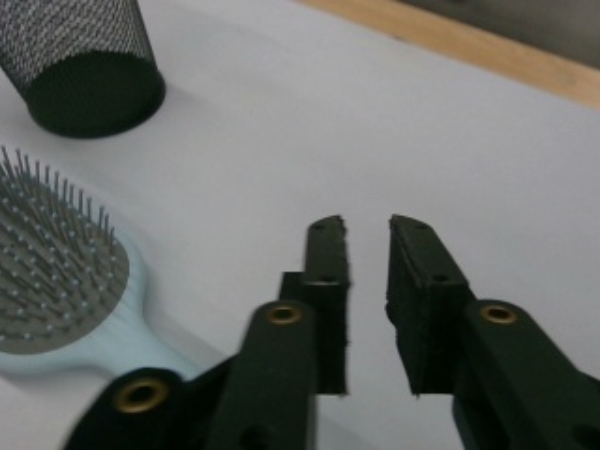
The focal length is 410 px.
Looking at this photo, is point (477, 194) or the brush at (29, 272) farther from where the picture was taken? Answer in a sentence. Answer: Measured from the camera, the farther of point (477, 194) and the brush at (29, 272) is point (477, 194).
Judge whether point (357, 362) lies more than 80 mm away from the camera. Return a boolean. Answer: True
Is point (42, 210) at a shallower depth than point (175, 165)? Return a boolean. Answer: True
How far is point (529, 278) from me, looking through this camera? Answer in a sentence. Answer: The depth of point (529, 278) is 206 mm.
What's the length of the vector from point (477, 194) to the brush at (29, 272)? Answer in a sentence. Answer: As the crow flies, point (477, 194) to the brush at (29, 272) is 235 mm.
